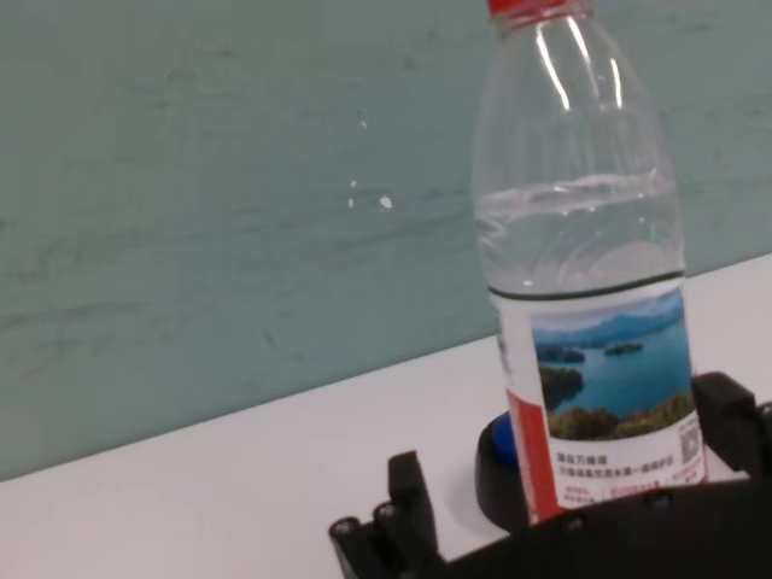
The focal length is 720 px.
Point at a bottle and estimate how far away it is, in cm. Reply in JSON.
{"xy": [586, 278], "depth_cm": 20.8}
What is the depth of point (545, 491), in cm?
23.9
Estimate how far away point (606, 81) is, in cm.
21.3
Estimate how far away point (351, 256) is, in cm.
52.8
